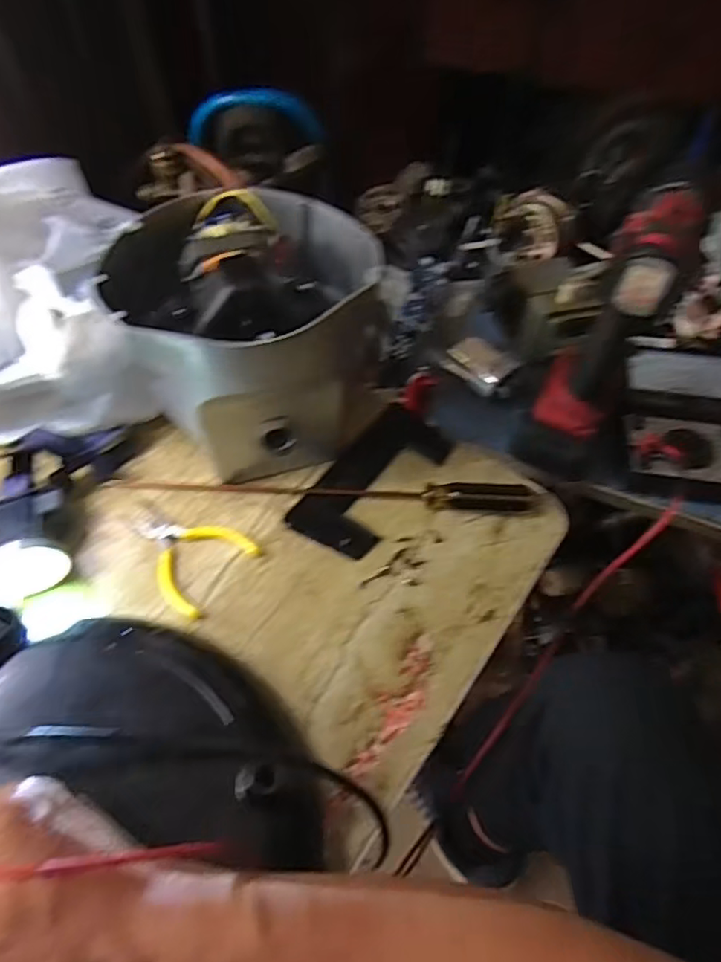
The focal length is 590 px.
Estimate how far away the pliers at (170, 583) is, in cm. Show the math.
Edge pixels: (138, 527), (263, 554)
Physical span across the line of sight ≈ 10.9 cm
Span in pixels = √((263 − 138)² + (554 − 527)²) = 128 px
Depth = focal length × physical span / span in pixels = 590 × 10.9 / 128 = 50.2 cm
